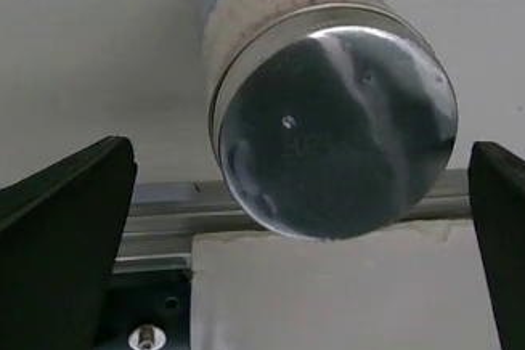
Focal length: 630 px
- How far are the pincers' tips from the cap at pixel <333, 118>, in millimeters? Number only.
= 14
